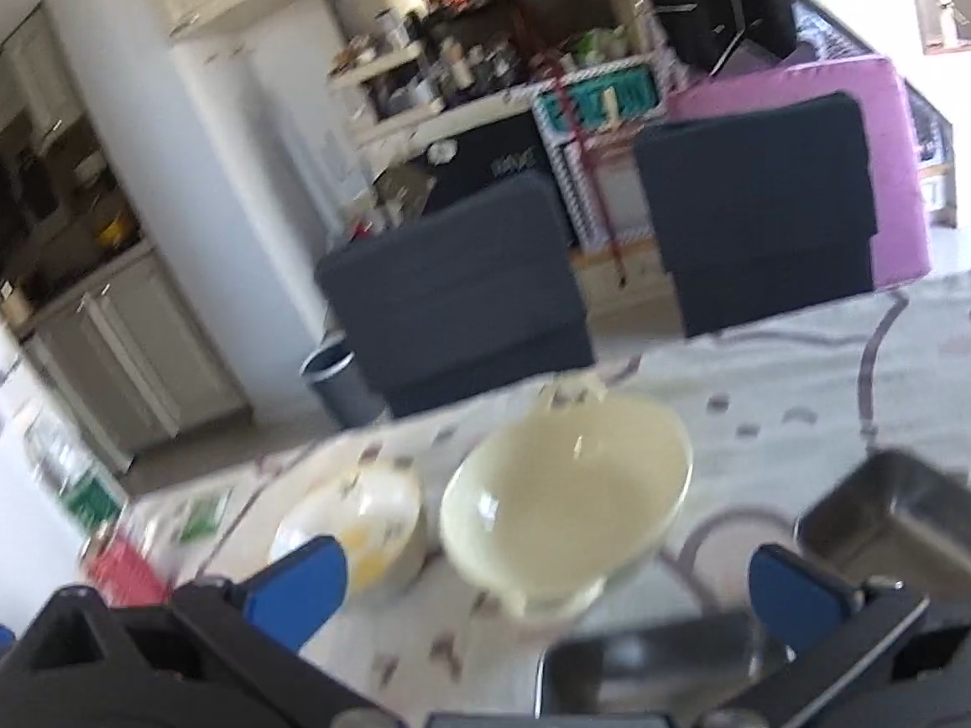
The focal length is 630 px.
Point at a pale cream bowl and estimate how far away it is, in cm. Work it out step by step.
Location: (567, 496)
Edges: (466, 581), (671, 409)
Span in the image = √((671 - 466)² + (581 - 409)²) = 268 px
Real span ≈ 19.4 cm
Depth = focal length · real span / span in the image = 630 · 19.4 / 268 = 45.6 cm
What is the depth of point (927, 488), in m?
0.35
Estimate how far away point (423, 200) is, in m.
2.07
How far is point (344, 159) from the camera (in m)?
2.37
